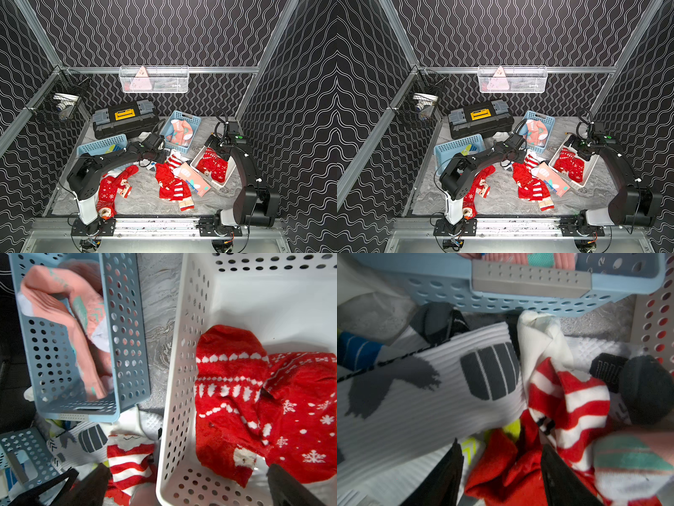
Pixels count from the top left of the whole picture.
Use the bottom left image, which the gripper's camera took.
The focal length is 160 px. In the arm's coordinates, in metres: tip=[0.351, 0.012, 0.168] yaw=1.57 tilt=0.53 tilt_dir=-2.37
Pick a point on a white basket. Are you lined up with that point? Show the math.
White basket: pixel (173, 365)
Spot straight below the gripper: (223, 422)
Gap right in the picture: about -0.051 m
Gap up in the picture: about 0.060 m
Picture right, in the arm's axes = (cos(yaw), sin(yaw)) = (cos(1.57), sin(1.57)) = (0.001, 1.000)
Picture up, in the arm's axes = (-sin(yaw), cos(yaw)) = (-1.000, 0.001)
Move = gap right * picture right + gap up * picture up = -0.051 * (0.001, 1.000) + 0.060 * (-1.000, 0.001) = (-0.060, -0.051) m
New position = tip + move = (0.351, 0.012) + (-0.060, -0.051) = (0.291, -0.039) m
Length of the move = sqrt((-0.060)^2 + (-0.051)^2) = 0.079 m
Lined up (within 0.02 m)? 0.079 >= 0.02, so no
